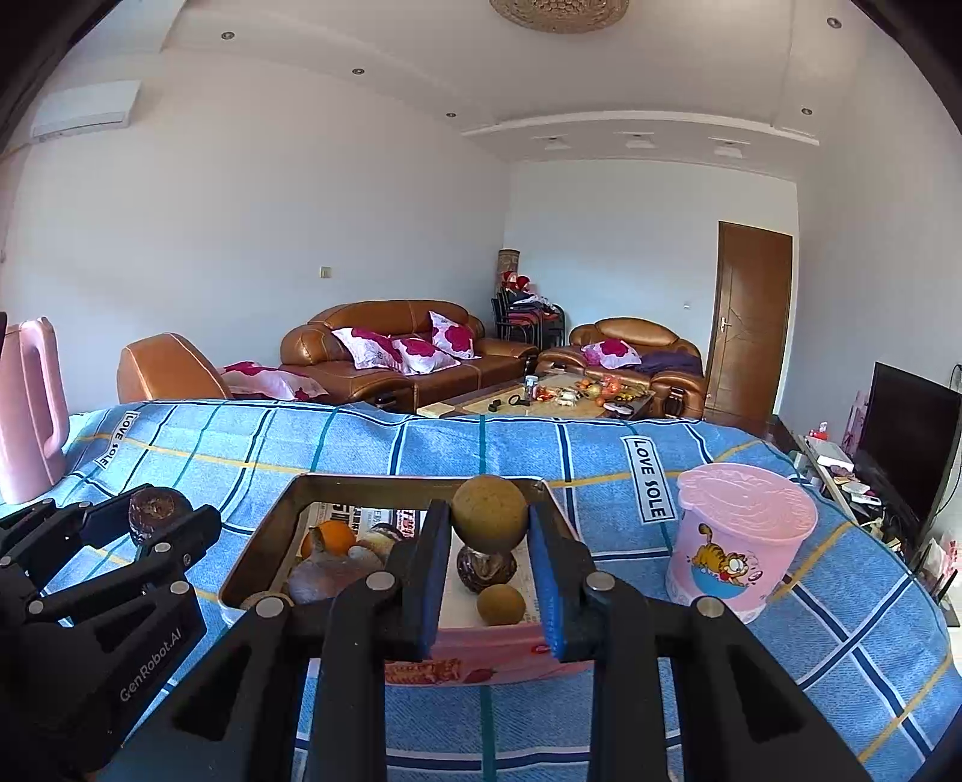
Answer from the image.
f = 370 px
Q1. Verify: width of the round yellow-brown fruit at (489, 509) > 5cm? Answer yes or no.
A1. no

